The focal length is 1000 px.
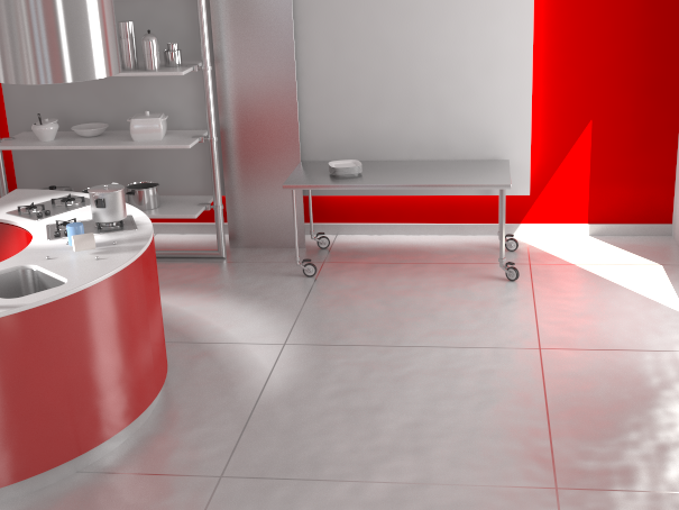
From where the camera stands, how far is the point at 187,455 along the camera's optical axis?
472cm

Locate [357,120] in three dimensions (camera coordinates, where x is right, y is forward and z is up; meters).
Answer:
(0.13, 7.38, 0.99)

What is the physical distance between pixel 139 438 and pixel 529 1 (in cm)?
407

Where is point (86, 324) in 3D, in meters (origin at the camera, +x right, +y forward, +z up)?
(-1.13, 4.49, -0.31)

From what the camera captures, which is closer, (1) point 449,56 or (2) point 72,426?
(2) point 72,426

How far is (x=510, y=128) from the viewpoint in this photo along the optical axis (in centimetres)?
723

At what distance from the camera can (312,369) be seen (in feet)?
18.3

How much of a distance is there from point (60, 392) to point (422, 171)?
3.39 m

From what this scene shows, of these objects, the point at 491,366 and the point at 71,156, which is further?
the point at 71,156

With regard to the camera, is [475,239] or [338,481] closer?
[338,481]

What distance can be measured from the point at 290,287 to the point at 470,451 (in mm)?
2523

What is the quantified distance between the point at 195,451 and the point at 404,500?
109 cm

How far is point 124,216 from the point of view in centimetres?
527

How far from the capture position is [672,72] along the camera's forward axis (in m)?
7.24

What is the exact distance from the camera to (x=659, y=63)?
7232mm

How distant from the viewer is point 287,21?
23.5ft

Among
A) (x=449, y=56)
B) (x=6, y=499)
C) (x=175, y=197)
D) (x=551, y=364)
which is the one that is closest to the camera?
(x=6, y=499)

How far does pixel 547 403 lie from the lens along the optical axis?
16.6 ft

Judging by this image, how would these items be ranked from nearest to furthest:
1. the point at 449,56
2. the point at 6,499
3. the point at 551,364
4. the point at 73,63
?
the point at 6,499 → the point at 73,63 → the point at 551,364 → the point at 449,56

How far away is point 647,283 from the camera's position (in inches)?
262

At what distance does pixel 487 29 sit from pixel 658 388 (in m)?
3.02

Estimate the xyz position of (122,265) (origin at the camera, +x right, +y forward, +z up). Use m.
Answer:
(-1.01, 4.69, -0.05)

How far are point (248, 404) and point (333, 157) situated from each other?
110 inches
